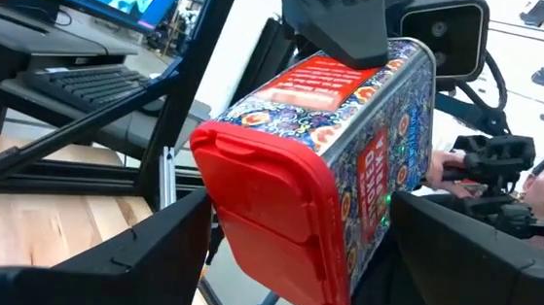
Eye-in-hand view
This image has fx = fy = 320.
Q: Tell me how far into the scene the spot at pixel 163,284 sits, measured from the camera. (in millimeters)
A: The spot at pixel 163,284 sits 71 mm from the camera.
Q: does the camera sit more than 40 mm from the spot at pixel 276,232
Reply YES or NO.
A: YES
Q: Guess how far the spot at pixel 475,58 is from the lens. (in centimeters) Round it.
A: The camera is separated from the spot at pixel 475,58 by 18 cm.
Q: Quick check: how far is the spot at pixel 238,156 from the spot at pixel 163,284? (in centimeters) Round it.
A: From the spot at pixel 238,156 to the spot at pixel 163,284 it is 3 cm.
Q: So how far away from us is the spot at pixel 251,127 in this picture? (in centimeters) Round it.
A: The spot at pixel 251,127 sits 9 cm from the camera.
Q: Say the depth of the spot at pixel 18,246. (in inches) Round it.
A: Along the camera's viewing axis, the spot at pixel 18,246 is 15 in out.
